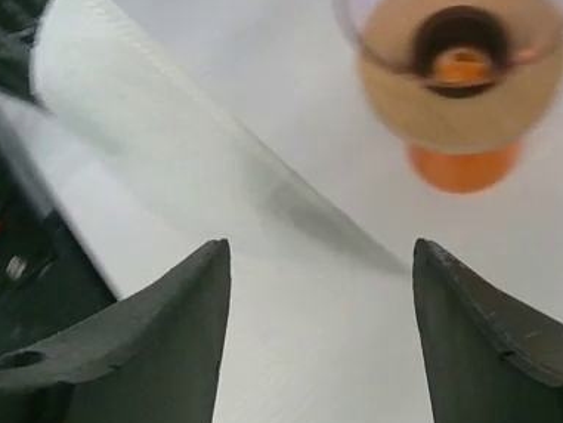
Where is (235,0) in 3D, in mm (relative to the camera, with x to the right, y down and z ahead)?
(-44, -204, 554)

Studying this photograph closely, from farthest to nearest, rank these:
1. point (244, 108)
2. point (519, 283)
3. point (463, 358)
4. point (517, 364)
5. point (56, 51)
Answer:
point (244, 108)
point (519, 283)
point (56, 51)
point (463, 358)
point (517, 364)

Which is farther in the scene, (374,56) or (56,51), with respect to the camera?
(374,56)

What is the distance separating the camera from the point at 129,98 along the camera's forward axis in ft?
0.469

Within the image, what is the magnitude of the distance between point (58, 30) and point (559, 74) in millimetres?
265

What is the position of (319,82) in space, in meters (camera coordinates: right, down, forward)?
(0.034, -0.114, 0.503)

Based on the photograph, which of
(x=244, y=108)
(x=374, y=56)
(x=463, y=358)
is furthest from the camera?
(x=244, y=108)

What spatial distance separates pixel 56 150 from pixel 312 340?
308 mm

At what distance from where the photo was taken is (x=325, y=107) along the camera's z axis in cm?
49.5

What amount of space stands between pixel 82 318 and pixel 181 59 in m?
0.250

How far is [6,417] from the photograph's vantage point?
0.049 meters

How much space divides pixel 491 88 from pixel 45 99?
0.797 feet

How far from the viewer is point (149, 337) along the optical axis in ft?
0.289

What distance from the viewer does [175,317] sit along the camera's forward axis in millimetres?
98

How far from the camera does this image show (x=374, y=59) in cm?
33.6

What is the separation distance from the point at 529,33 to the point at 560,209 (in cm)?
15.8

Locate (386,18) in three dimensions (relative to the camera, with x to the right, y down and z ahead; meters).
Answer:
(0.064, -0.117, 0.342)

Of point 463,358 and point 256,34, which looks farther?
point 256,34

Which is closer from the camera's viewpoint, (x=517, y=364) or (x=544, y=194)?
(x=517, y=364)

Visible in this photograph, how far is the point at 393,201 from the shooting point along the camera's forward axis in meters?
0.454

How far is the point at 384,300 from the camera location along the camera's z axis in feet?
1.429

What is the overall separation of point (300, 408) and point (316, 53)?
0.298 m

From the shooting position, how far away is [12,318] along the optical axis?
1.705 ft
